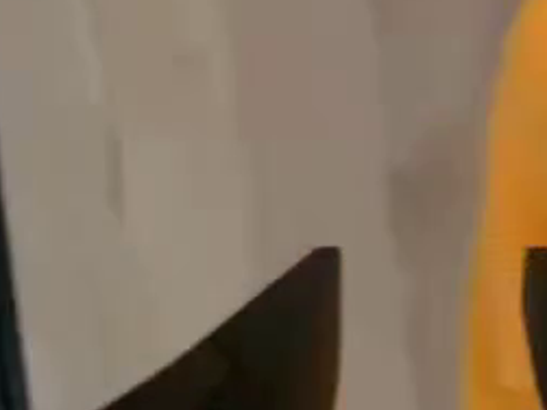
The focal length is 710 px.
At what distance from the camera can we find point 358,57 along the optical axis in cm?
18.7

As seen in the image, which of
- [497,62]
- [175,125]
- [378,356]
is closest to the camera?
[497,62]

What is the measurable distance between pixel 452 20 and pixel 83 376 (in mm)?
171

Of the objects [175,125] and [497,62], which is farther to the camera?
[175,125]

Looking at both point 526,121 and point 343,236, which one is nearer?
point 526,121

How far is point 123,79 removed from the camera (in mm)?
231

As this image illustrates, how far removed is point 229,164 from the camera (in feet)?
0.70

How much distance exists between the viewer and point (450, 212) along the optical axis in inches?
7.06

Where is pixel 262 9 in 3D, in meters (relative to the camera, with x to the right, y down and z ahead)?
(-0.003, -0.056, 0.201)

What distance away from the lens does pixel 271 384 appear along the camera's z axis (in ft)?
0.22

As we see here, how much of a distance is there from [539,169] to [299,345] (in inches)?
3.44

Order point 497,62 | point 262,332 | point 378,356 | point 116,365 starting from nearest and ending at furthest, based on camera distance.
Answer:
point 262,332 < point 497,62 < point 378,356 < point 116,365

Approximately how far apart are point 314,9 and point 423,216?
0.211 ft

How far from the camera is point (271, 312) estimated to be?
82mm

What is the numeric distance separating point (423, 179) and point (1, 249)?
0.16m

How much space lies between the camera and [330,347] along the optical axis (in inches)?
3.69

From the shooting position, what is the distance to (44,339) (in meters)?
0.26

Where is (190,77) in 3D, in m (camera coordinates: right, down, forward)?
(-0.024, -0.039, 0.217)

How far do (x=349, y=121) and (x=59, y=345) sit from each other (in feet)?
0.44

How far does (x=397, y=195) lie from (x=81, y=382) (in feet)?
0.44

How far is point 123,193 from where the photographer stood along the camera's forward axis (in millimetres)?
236

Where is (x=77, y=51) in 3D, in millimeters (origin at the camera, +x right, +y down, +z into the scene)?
(-63, -51, 240)

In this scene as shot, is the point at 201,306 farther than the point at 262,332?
Yes
